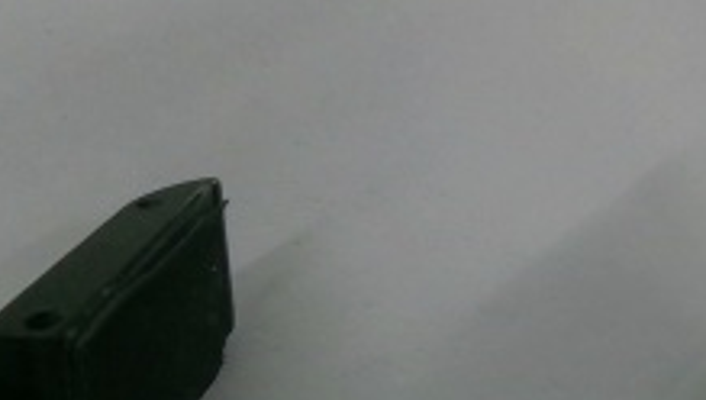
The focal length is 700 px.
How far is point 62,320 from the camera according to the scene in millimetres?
66

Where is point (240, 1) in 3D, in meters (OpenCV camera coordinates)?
(-0.022, -0.040, 0.143)

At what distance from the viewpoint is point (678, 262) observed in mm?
117

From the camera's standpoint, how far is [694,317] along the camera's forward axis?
0.113 metres

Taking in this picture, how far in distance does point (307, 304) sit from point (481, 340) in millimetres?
29

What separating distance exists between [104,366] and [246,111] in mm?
71

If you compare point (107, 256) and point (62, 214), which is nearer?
point (107, 256)

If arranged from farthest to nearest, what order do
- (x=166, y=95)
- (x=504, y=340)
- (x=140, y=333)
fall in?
1. (x=166, y=95)
2. (x=504, y=340)
3. (x=140, y=333)

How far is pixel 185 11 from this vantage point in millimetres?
143

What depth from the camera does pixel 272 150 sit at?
0.423ft

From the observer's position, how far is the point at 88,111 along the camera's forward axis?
13.4cm

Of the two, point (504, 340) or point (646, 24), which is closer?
point (504, 340)

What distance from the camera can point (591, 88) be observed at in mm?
132

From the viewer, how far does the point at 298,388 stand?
0.366ft

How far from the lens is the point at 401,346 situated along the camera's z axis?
0.113 metres

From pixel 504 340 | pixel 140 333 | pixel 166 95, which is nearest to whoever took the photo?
pixel 140 333

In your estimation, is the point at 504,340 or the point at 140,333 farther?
the point at 504,340

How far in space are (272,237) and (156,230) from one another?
0.140 feet

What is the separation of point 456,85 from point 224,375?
6.7 centimetres

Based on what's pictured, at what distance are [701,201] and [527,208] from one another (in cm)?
3.3

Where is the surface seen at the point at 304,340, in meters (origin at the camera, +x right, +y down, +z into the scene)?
(-0.007, 0.022, 0.115)

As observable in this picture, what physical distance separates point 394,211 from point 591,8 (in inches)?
2.45

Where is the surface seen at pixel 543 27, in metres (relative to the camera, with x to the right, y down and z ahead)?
(0.039, -0.035, 0.139)
